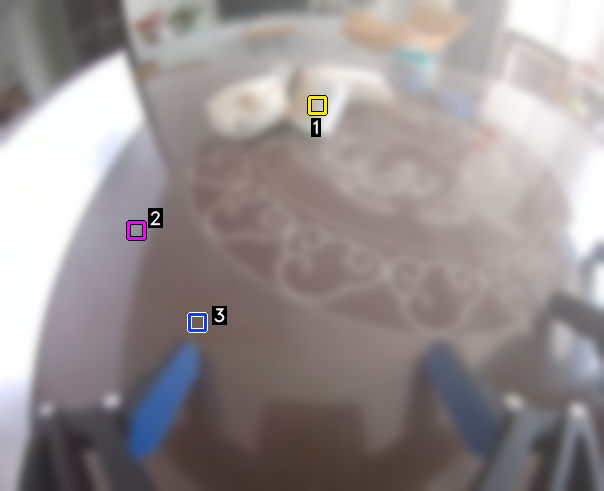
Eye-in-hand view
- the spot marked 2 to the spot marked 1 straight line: 6.4 inches
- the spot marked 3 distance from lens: 4.8 inches
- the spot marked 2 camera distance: 6.3 inches
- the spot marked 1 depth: 7.8 inches
